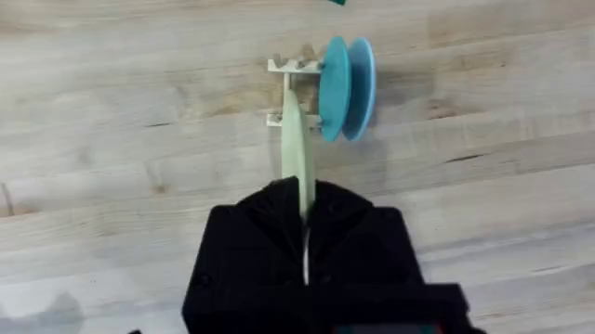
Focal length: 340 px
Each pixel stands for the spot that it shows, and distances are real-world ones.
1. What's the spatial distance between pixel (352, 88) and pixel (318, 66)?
Roughly 2.6 inches.
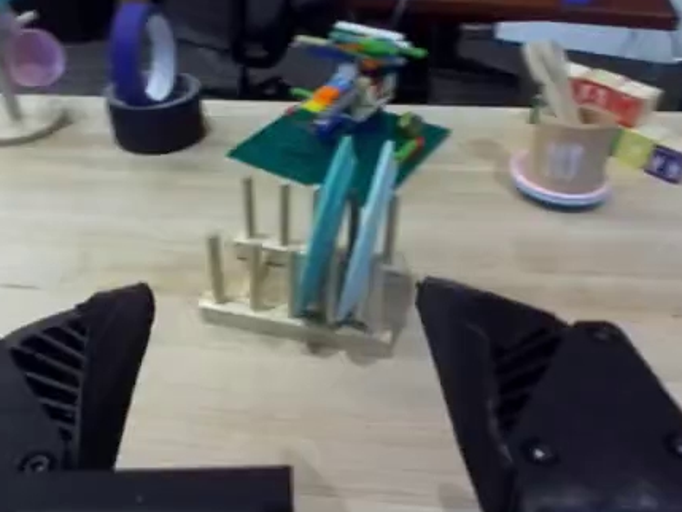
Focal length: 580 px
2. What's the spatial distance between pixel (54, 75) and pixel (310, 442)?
Roughly 19.0 inches.
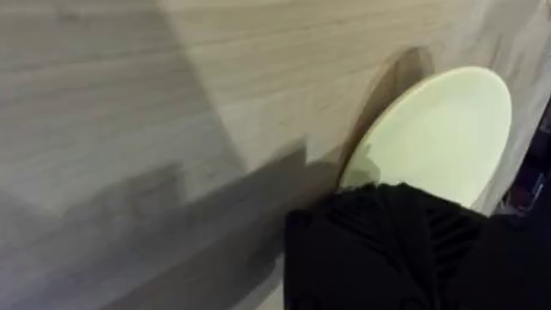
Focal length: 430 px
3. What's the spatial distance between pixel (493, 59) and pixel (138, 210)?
Roughly 13.7 inches.
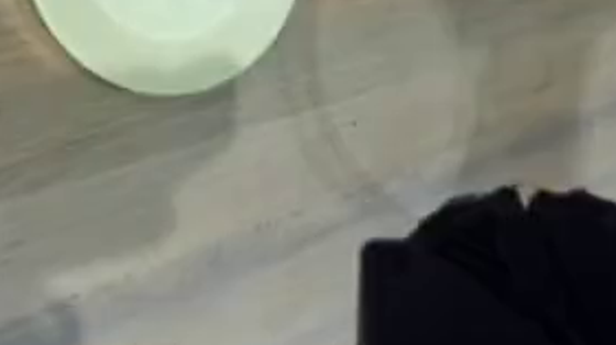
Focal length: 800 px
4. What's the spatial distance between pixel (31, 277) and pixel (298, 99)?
Roughly 5.2 inches.
